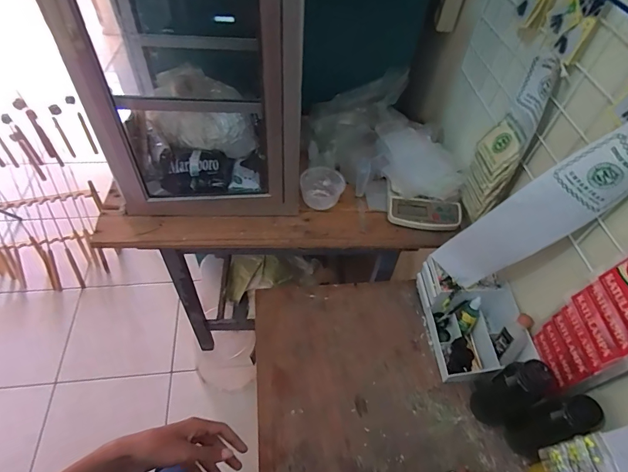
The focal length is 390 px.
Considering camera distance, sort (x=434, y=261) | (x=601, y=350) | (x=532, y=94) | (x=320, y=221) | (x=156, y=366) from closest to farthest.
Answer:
(x=601, y=350)
(x=532, y=94)
(x=434, y=261)
(x=320, y=221)
(x=156, y=366)

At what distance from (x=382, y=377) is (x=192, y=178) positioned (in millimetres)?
542

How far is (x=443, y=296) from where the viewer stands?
0.74m

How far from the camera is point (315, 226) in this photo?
839mm

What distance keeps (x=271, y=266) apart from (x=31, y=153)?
0.97 meters

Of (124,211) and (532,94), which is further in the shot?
(124,211)

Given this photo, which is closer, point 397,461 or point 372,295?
point 397,461

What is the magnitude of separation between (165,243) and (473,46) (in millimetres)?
741

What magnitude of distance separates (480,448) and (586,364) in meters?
0.24

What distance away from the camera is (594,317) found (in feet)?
1.69

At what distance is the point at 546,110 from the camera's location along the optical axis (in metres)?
0.61

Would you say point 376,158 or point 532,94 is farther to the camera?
point 376,158

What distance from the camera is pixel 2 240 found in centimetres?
167.9

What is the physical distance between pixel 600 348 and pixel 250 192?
0.63m

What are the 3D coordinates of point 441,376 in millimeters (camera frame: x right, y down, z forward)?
(242, 267, 733)

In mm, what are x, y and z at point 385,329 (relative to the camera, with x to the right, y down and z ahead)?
(147, 192, 789)

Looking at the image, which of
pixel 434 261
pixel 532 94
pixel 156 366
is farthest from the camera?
pixel 156 366

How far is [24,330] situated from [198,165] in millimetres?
1241

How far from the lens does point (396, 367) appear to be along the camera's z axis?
74.2 centimetres

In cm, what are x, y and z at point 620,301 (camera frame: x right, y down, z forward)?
(37.6, 8.1, 47.2)

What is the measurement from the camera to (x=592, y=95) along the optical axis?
55.9cm

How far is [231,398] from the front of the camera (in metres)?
1.40

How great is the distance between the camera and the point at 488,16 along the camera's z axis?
0.75 metres
